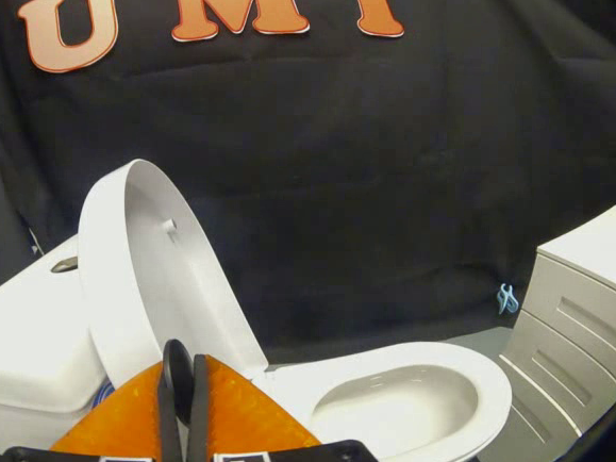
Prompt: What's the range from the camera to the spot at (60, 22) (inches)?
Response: Estimated at 23.9 inches.

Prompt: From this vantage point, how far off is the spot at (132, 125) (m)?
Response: The spot at (132, 125) sits about 0.776 metres away.

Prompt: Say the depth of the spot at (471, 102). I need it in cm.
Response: About 97.5 centimetres from the camera.

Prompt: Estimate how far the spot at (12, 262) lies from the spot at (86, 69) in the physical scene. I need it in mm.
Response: Around 698 millimetres, point to point.

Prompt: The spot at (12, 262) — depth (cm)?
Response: The depth is 75.3 centimetres.

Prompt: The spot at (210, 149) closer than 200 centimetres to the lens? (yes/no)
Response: Yes

